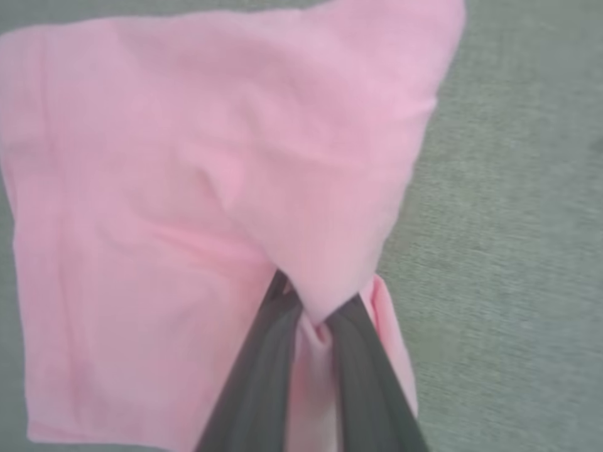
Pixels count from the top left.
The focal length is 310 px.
Depth of the spot at pixel (537, 397) from the viewer?
13.1 cm
Estimate the camera's range to the spot at pixel (2, 349).
17.2 cm
how far apart the spot at pixel (537, 397) and the spot at pixel (521, 393)
0.7 cm
What's the straight distance from the spot at pixel (473, 198) over to the spot at pixel (474, 317)?
5.4 cm
How far is the spot at pixel (521, 393) from where the picture was taken?
13.2 cm
Depth to the spot at pixel (488, 80), please.
15.1 cm
